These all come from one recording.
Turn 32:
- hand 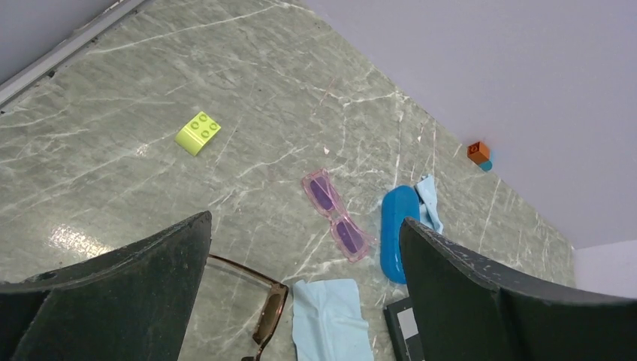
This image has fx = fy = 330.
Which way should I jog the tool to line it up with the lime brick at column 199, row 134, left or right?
Looks like left.
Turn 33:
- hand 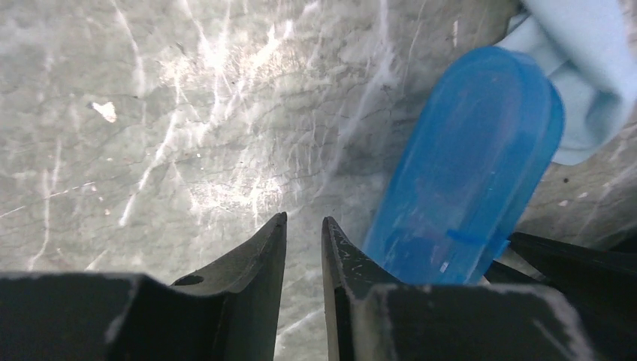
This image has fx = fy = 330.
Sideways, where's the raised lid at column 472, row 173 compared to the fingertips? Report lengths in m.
Just about 0.057 metres to the right.
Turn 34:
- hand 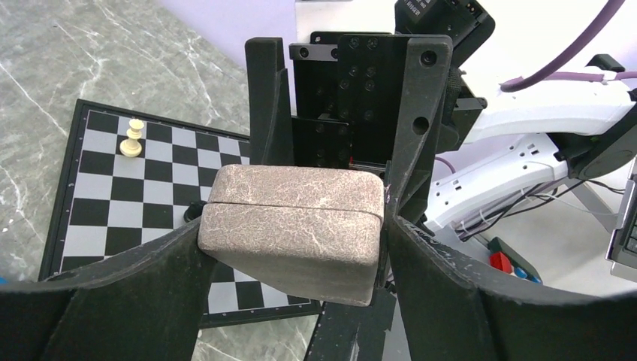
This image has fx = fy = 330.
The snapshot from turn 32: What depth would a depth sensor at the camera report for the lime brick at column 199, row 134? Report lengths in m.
Close to 0.398 metres.
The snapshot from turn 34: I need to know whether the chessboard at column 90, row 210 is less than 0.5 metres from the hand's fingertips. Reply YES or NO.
YES
